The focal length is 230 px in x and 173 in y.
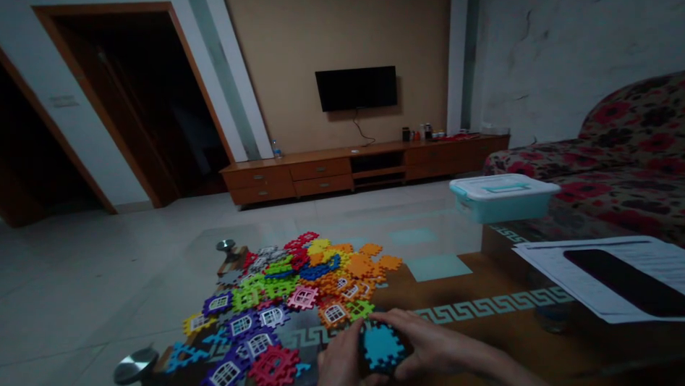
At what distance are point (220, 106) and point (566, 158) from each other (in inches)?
95.00

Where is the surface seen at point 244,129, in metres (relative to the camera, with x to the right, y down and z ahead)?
(-0.889, -0.760, 2.049)

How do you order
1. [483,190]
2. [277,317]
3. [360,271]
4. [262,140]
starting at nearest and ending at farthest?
[277,317] → [360,271] → [483,190] → [262,140]

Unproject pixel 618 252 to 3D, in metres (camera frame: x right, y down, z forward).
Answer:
(0.602, 0.172, 0.501)

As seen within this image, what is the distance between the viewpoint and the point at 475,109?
238.9 cm

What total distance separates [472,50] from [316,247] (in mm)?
2725

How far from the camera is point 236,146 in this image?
2.077 metres

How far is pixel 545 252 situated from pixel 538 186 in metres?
0.261

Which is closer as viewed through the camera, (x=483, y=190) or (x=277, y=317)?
(x=277, y=317)

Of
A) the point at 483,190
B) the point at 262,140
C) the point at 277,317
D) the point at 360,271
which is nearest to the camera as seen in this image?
the point at 277,317

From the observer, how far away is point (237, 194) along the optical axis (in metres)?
1.946

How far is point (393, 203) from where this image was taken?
2.000m

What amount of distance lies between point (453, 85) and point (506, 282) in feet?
8.038

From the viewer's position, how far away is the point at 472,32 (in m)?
1.920

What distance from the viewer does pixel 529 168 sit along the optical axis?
3.538 ft

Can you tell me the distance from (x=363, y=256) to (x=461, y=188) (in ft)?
1.316

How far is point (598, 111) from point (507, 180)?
4.221ft

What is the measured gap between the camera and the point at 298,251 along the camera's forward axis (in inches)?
24.58

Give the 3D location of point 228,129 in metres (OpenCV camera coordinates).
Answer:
(-1.007, -0.749, 1.991)

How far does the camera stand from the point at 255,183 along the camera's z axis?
190.2cm

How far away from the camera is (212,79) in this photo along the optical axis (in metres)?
1.735
